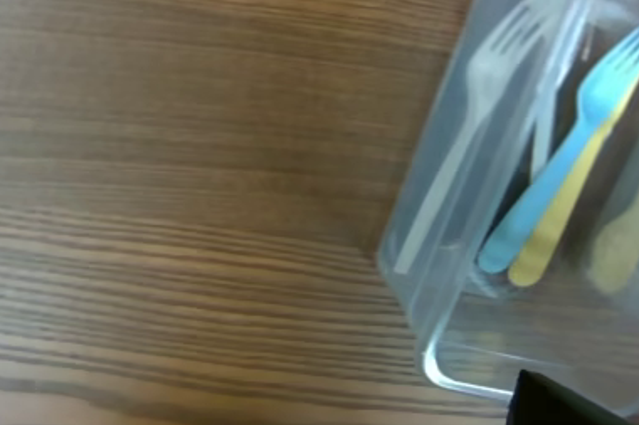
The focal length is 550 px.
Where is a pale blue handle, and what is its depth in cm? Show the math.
Position in the image: (513, 230)
Opposite edges: (484, 271), (592, 127)
Span in the image = √((592 − 484)² + (271 − 127)²) = 180 px
True span ≈ 10.7 cm
Distance = focal length × true span ÷ span in the image = 550 × 10.7 ÷ 180 = 32.7 cm
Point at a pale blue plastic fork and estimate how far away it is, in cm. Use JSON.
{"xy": [614, 76], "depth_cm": 31.4}
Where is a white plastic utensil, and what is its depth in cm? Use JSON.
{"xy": [498, 56], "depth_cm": 30.5}
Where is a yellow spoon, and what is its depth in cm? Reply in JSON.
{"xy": [617, 247], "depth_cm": 35.3}
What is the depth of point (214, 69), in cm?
29.2
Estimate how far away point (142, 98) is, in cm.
29.3
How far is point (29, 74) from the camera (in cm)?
28.3
